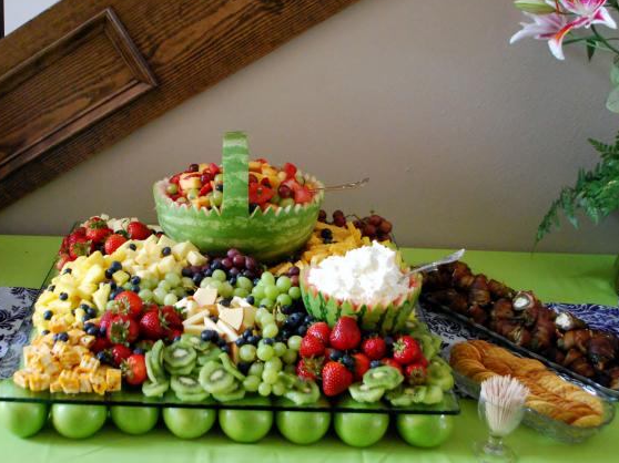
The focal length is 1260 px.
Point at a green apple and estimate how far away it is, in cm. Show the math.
Position in the image: (425, 429)
Edges: (397, 427), (452, 430)
Apparent size = √((452 − 397)² + (430 − 427)²) = 55 px
Real size ≈ 7.0 cm
Distance from the camera = focal length × real size / apparent size = 1260 × 7.0 / 55 = 160.4 cm
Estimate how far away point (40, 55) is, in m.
2.206
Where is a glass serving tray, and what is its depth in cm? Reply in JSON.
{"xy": [535, 356], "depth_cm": 186.8}
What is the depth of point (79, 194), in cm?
228.4
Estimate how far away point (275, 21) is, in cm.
220.2
